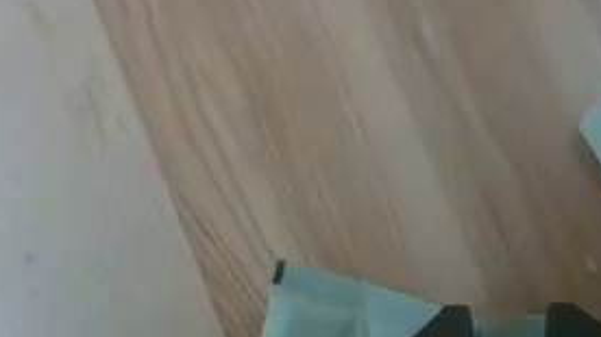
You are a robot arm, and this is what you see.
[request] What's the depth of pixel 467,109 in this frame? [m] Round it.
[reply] That's 0.11m.
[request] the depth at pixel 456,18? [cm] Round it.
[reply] Depth: 11cm.
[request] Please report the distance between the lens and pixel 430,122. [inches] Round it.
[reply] Roughly 4in.
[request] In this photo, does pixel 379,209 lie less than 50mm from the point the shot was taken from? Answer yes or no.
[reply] No
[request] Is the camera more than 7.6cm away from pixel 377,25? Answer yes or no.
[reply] Yes
